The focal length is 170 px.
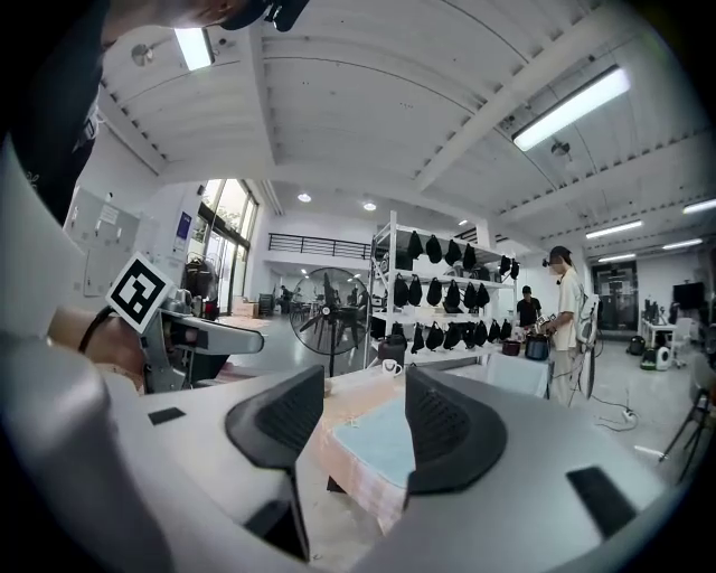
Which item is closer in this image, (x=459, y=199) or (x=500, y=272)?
(x=500, y=272)

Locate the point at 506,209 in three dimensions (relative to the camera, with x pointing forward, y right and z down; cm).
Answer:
(245.6, 274.4, -140.2)

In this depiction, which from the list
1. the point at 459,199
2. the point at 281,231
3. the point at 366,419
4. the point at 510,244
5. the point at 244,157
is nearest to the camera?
the point at 366,419

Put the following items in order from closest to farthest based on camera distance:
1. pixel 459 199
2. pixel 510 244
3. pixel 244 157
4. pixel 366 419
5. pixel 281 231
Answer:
pixel 366 419, pixel 244 157, pixel 459 199, pixel 510 244, pixel 281 231

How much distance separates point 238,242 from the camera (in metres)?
4.857

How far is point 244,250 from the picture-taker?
5405mm

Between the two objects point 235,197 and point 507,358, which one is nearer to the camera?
point 507,358

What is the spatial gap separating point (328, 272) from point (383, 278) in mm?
538

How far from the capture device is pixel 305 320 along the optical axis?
150.2 cm

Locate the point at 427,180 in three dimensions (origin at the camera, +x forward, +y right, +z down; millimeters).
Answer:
(1942, 881, -1362)

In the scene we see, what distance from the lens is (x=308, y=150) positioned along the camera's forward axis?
1734 mm

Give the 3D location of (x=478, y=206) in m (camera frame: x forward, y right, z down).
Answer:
(2.521, 2.104, -1.392)

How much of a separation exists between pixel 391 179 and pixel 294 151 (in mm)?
1336

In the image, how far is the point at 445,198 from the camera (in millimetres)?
2329

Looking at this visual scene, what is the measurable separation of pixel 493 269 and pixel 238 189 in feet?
22.386

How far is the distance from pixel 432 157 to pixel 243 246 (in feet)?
20.313

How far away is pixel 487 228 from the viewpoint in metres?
2.514

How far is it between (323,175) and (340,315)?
173.8 cm

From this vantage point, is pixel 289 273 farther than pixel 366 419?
Yes

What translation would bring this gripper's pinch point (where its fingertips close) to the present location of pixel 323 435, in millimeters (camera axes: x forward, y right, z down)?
(315, -111, 429)

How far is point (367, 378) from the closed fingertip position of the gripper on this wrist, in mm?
868

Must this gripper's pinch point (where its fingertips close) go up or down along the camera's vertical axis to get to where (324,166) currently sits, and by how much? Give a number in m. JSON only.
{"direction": "up", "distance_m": 1.579}

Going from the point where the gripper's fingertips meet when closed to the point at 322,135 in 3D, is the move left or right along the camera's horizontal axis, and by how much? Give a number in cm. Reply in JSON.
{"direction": "left", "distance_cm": 42.6}

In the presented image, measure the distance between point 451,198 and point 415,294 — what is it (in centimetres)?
198.3

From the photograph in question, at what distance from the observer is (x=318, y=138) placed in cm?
155.1

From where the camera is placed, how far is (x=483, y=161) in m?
1.583

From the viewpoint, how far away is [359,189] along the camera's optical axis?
2.136 meters
